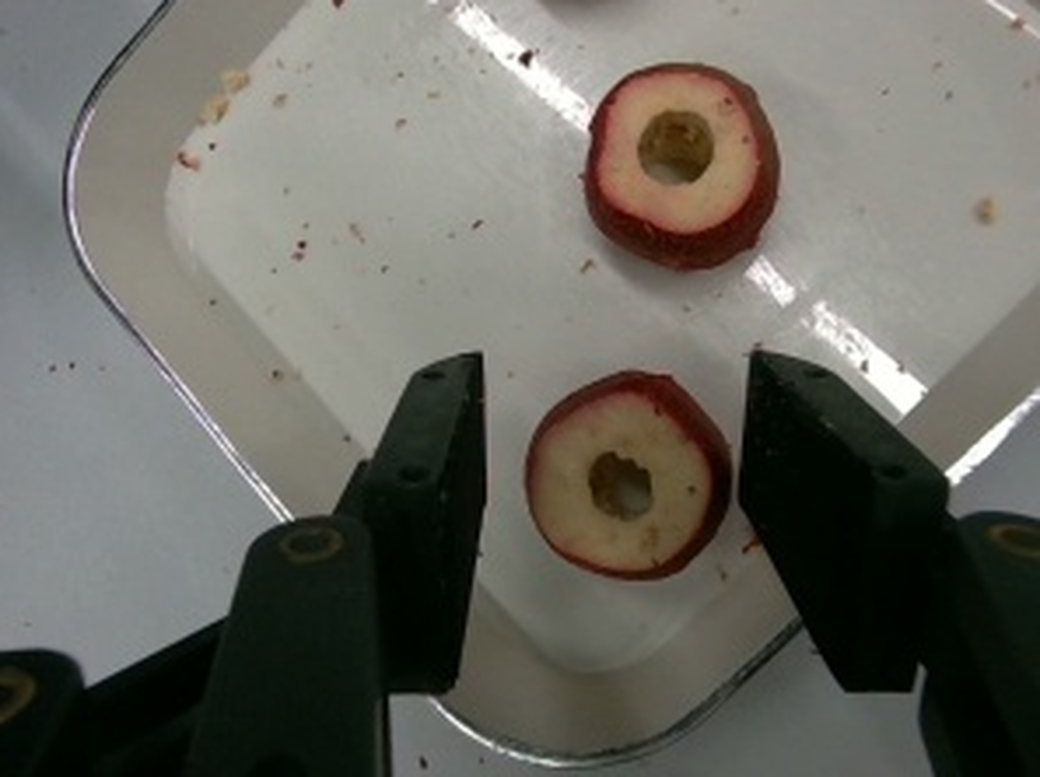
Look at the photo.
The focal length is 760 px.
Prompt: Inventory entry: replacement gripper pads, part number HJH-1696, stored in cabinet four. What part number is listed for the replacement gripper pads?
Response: HJH-1696

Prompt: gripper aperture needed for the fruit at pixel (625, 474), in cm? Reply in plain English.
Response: Roughly 2.8 cm.

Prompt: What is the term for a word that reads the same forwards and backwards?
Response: Such a word is called a palindrome.

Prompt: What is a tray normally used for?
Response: Holding or carrying items

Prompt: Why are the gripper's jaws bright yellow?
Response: The gripper's jaws are not bright yellow; they are black.

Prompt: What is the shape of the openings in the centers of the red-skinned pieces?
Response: The openings are roughly circular.

